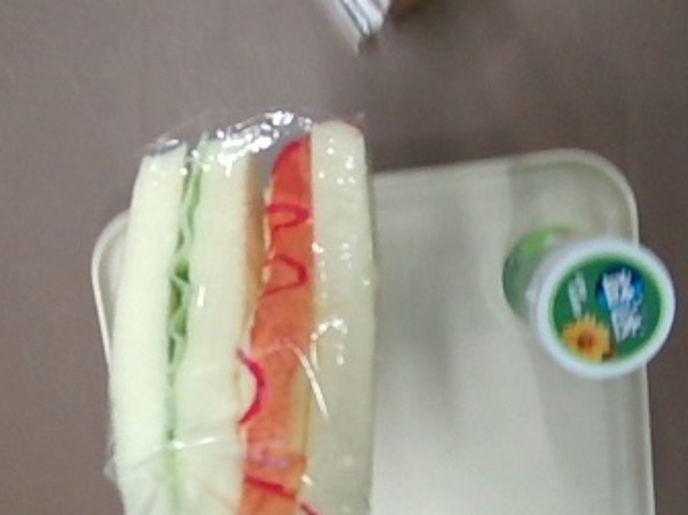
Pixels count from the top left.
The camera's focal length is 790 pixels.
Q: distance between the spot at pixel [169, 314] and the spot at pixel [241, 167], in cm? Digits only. 3.6
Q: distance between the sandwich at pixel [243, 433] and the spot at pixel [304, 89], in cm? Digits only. 27.8
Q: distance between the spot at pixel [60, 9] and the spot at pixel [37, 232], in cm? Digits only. 11.2
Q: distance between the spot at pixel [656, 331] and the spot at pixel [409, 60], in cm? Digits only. 16.8
